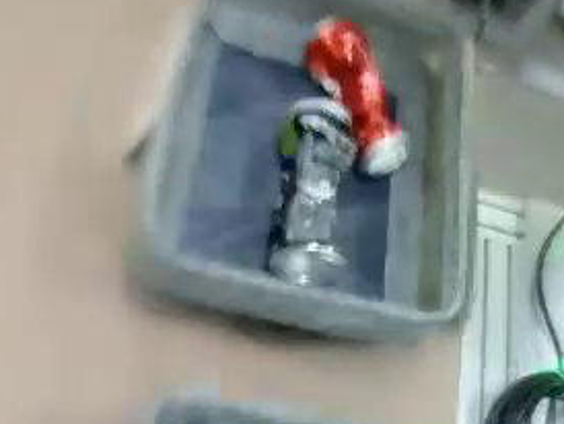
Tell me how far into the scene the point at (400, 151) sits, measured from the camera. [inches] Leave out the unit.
23.4
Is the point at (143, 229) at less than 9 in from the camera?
no
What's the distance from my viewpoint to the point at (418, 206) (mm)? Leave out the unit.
616
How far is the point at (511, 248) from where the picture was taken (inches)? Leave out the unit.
32.0
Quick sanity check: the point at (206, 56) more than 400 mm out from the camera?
yes
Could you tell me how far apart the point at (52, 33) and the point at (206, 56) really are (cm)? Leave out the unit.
13.6
